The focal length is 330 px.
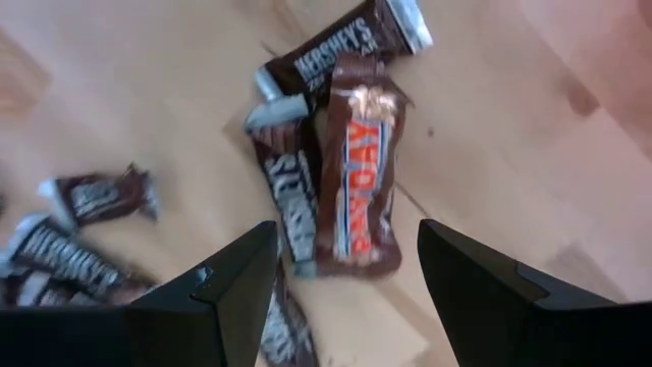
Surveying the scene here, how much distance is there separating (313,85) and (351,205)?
55 millimetres

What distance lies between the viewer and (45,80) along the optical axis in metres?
0.167

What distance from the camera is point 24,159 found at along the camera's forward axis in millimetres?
177

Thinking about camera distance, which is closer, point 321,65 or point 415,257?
point 321,65

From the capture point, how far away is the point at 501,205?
153 mm

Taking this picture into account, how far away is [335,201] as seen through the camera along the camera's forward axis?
0.433 feet

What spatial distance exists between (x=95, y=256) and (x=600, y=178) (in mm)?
253

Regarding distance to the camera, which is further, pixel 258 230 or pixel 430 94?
pixel 430 94

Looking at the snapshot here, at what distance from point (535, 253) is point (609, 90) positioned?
78mm

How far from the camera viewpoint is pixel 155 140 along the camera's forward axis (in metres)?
0.166

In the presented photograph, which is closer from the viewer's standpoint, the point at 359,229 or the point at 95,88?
the point at 359,229

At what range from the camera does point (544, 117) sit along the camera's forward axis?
0.144 meters

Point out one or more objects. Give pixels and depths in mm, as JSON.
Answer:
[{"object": "brown bar", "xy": [357, 185], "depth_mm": 129}]

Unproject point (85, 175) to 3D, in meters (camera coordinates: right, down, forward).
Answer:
(-0.126, -0.003, 0.172)

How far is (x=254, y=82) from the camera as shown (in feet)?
0.508

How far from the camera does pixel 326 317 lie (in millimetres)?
175

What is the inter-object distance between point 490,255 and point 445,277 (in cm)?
1.4

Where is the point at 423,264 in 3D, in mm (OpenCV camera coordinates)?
(30, 26, 101)
